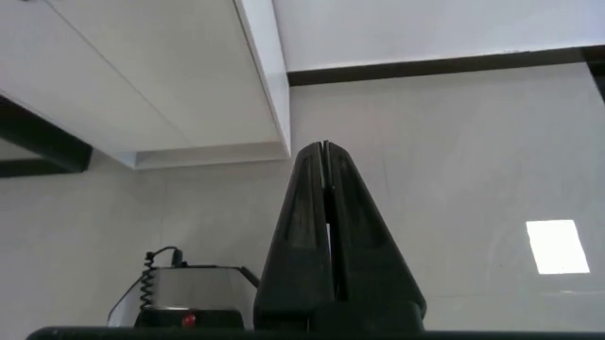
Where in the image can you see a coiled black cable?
[146, 282]

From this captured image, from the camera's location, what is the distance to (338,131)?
93.5 cm

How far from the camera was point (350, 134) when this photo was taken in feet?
3.043

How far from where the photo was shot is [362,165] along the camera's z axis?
35.07 inches
